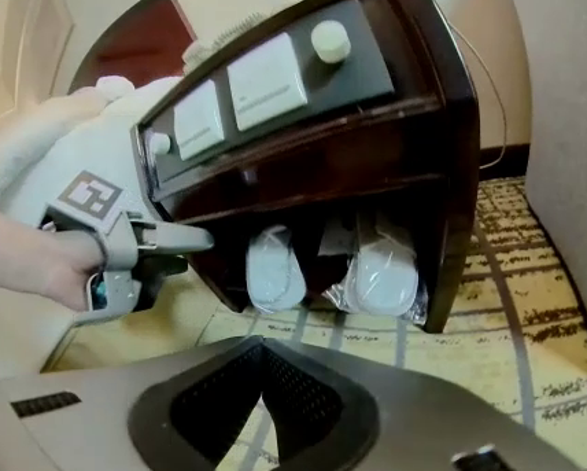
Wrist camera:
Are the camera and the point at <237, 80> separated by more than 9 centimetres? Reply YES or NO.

YES.

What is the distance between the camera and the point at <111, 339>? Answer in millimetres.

279 millimetres.

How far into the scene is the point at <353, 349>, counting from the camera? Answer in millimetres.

375 millimetres.

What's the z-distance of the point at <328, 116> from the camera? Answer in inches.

7.5 inches.

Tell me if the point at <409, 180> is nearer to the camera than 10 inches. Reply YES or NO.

YES.

